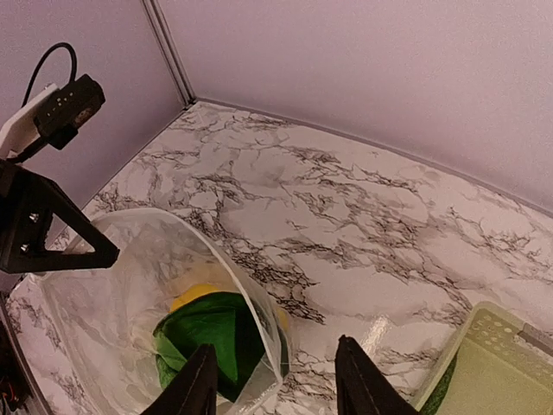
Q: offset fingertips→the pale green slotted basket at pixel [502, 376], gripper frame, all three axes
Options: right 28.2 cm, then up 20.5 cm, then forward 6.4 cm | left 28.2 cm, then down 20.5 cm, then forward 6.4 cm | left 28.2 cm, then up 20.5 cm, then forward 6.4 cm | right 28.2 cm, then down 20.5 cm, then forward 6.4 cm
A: right 28.2 cm, then down 20.5 cm, then forward 6.4 cm
